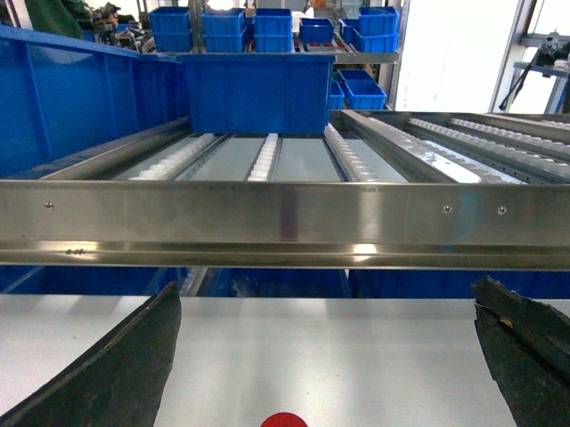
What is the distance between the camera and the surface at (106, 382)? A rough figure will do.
7 centimeters.
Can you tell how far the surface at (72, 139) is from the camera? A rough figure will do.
53 centimeters.
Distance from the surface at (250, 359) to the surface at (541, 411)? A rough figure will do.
34 centimeters.
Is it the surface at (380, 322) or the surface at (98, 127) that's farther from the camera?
The surface at (98, 127).
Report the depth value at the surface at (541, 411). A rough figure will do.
8 centimeters.
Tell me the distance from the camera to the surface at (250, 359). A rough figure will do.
38 centimeters.
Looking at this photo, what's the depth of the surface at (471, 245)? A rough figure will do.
38 centimeters.
